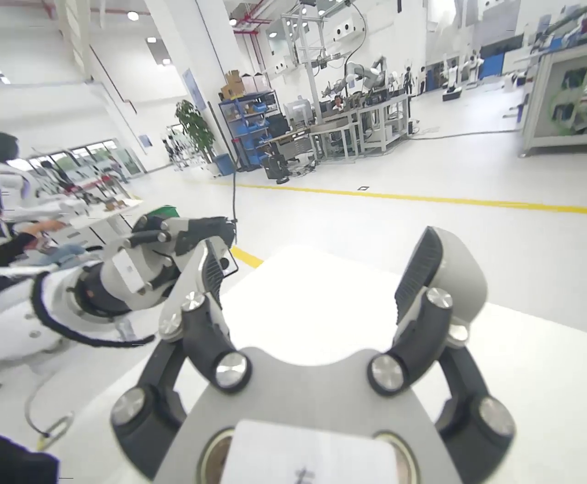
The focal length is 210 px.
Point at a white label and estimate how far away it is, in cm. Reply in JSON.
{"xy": [312, 451], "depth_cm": 4.2}
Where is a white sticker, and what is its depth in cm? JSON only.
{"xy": [127, 270], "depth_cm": 18.8}
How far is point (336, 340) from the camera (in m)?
0.387
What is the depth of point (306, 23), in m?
3.649
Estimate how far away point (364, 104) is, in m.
3.618
